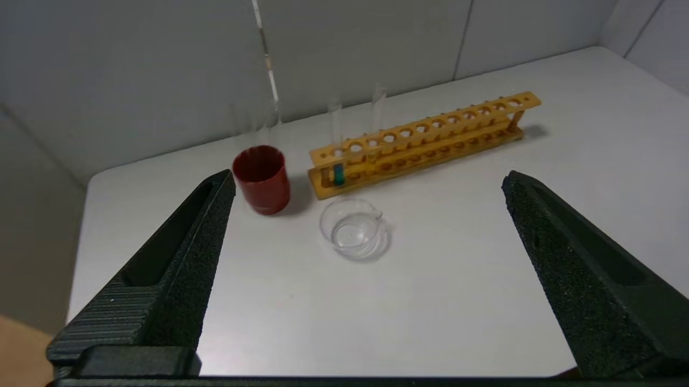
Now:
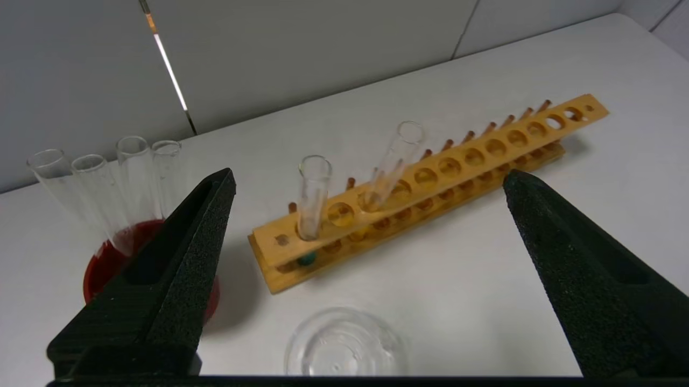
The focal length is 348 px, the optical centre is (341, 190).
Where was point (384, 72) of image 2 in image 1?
[402, 88]
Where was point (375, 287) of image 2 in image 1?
[379, 201]
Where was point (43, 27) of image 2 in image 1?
[221, 58]
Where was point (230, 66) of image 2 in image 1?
[304, 80]
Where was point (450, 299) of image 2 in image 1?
[425, 210]
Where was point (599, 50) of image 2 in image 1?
[575, 71]
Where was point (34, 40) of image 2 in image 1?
[216, 64]
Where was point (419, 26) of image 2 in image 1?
[423, 56]
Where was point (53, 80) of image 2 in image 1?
[219, 84]
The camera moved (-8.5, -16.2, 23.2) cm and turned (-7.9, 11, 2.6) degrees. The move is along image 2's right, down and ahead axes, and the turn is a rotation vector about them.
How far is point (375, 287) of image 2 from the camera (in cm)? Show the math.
Same point in image 1: (379, 201)
Lens distortion: small
Corrected for the turn = (379, 201) rotated by (7.9, -11, -2.6) degrees = (311, 153)
Disparity in y = 153 - 287 = -134 px
Pixels from centre = 153 - 190 = -37 px
Depth = (focal length * move down - pixels from centre * move ahead) / disparity = (348 * (-16.2) - (-37) * 23.2) / (-134) = (-5637.6 - (-858.4)) / (-134) = -4779.2 / (-134) = 35.7 cm
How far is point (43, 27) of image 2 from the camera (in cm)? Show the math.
Same point in image 1: (221, 58)
Lens distortion: small
Corrected for the turn = (221, 58) rotated by (7.9, -11, -2.6) degrees = (120, -9)
Disparity in x = 120 - 43 = 77 px
Pixels from centre = 120 - 341 = -221 px
Depth = (focal length * move right - pixels from centre * move ahead) / disparity = (348 * (-8.5) - (-221) * 23.2) / 77 = (-2958 - (-5127.2)) / 77 = 2169.2 / 77 = 28.2 cm
